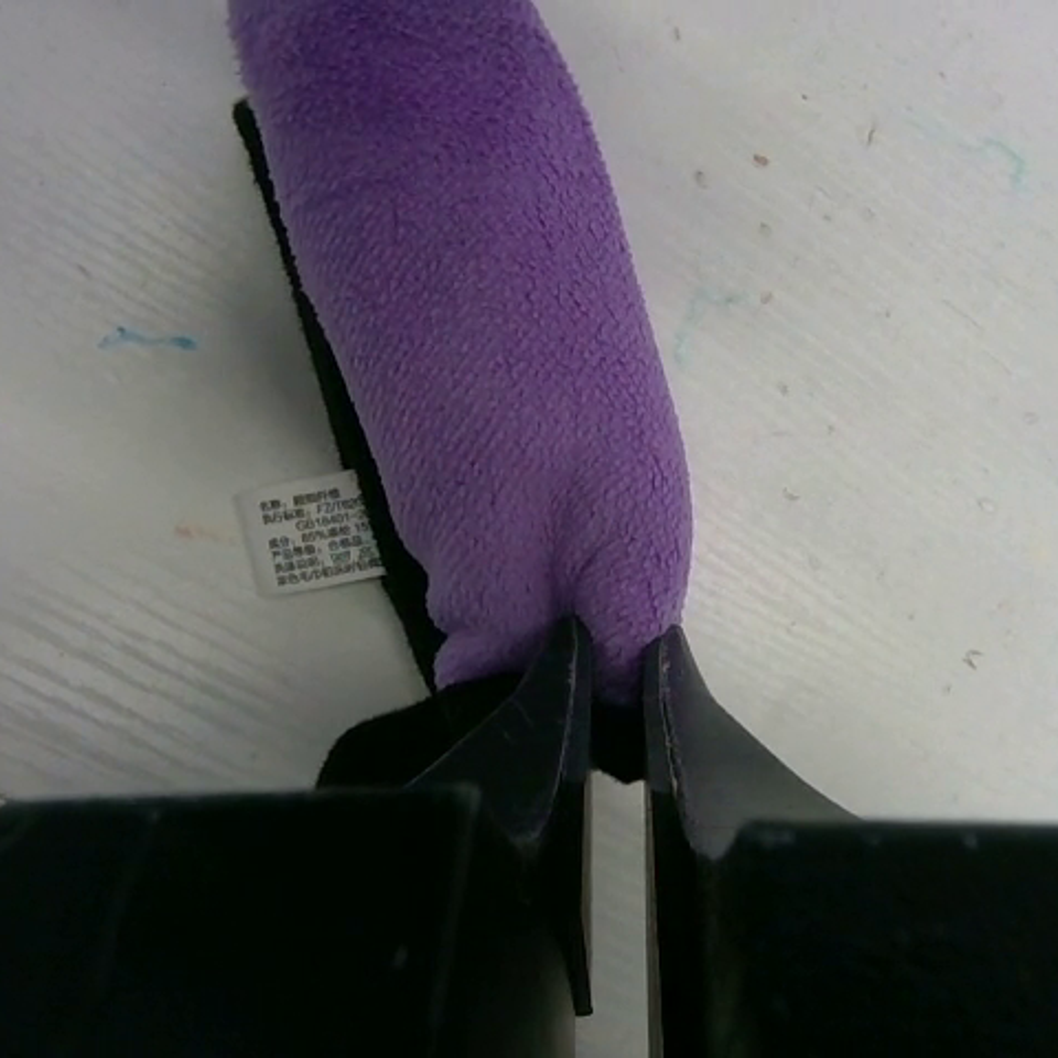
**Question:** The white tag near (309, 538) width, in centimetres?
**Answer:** Around 2.3 cm across.

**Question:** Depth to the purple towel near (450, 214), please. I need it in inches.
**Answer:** Approximately 5.2 in.

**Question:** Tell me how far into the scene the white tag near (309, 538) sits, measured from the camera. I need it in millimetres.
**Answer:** Depth: 165 mm.

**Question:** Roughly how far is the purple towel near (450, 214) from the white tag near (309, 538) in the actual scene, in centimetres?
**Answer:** Just about 6.9 cm.

